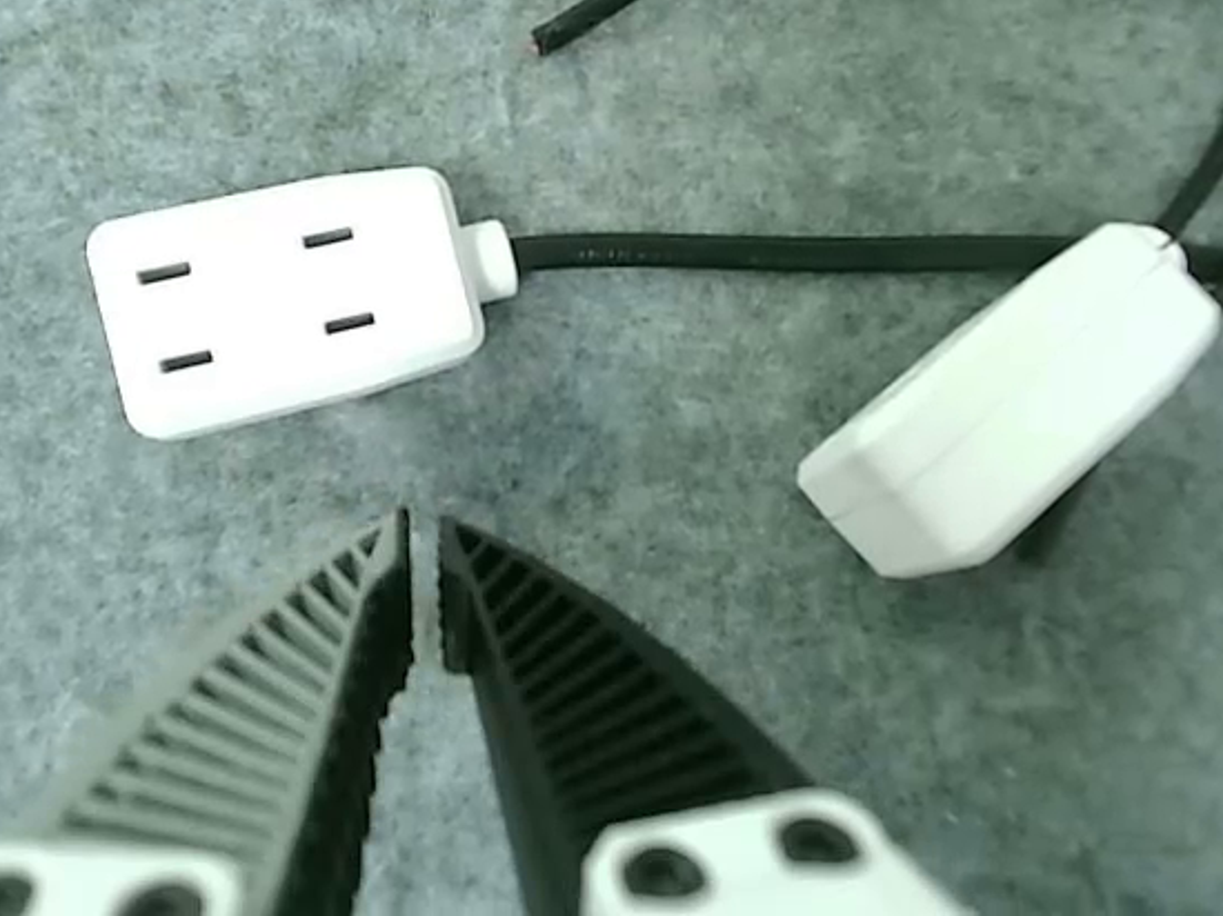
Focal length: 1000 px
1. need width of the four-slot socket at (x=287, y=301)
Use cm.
The four-slot socket at (x=287, y=301): about 3.0 centimetres.
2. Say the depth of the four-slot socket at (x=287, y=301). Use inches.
About 5.3 inches.
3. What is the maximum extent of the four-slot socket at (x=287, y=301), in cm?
around 5.6 centimetres
